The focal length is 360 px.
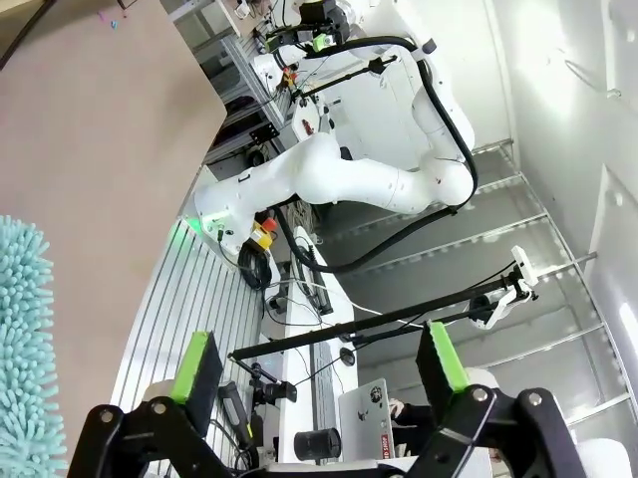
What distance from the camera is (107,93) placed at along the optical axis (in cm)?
51.1

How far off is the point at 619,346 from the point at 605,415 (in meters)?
0.564

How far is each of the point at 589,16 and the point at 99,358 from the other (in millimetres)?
2499

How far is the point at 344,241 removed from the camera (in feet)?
12.592

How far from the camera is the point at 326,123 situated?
264.6 cm

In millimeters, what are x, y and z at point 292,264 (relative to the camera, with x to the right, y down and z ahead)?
(-89, 65, 1182)

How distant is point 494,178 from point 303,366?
3.275m

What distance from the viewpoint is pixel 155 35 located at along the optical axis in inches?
26.75

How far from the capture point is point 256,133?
199.2cm

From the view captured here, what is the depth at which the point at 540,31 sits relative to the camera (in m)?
2.011

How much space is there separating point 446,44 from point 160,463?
3.691 m

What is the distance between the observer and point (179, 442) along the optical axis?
0.259 ft

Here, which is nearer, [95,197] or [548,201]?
[95,197]

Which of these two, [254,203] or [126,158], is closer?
[126,158]

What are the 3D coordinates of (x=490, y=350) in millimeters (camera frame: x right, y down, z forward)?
(1370, 847, 2601)

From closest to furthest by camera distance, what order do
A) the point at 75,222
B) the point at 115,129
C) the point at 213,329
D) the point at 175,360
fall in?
1. the point at 75,222
2. the point at 115,129
3. the point at 175,360
4. the point at 213,329

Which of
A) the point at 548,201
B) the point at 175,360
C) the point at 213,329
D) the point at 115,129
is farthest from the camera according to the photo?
the point at 548,201

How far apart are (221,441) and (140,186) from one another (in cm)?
58.1

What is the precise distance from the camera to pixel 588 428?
6.237 ft

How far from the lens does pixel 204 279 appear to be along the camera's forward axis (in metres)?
0.880

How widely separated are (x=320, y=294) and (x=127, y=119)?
89.3cm

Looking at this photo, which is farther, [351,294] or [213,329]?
[351,294]

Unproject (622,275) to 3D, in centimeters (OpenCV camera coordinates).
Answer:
(217.6, 22.3, 194.7)
